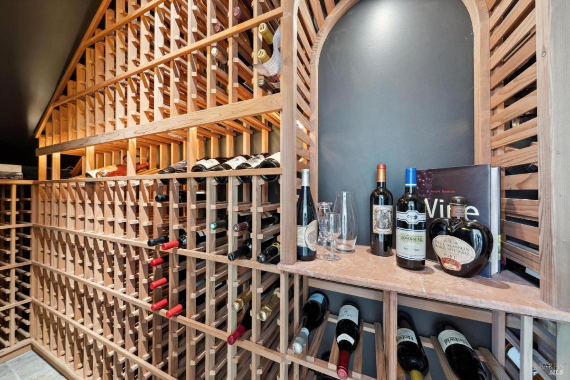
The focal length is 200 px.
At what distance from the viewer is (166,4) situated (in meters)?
1.04

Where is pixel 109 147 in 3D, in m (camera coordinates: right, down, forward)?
(-1.21, -0.29, 1.37)

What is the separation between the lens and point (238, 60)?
0.81 metres

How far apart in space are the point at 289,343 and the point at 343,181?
0.69m

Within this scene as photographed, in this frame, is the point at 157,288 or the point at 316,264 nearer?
the point at 316,264

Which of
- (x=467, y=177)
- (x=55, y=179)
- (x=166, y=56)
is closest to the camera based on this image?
(x=467, y=177)

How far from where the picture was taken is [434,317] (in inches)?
30.4

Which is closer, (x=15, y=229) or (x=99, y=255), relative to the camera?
(x=99, y=255)

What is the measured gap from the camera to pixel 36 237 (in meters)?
1.58

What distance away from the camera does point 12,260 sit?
158cm

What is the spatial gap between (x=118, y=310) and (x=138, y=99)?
1167 mm

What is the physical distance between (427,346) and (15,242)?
2923mm

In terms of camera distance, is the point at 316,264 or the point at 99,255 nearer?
the point at 316,264

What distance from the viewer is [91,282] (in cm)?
121

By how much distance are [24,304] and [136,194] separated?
1.70 metres

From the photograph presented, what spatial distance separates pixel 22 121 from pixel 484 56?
9.61ft

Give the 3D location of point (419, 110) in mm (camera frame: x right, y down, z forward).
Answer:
(544, -322, 807)

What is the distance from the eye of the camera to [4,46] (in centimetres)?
124

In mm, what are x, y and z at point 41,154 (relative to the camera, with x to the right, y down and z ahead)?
(-1854, -268, 1517)

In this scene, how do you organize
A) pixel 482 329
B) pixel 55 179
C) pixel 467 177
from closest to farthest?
1. pixel 467 177
2. pixel 482 329
3. pixel 55 179

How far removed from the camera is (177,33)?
931mm

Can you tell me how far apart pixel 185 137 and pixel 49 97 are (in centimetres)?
136

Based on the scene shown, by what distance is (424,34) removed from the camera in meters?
0.80
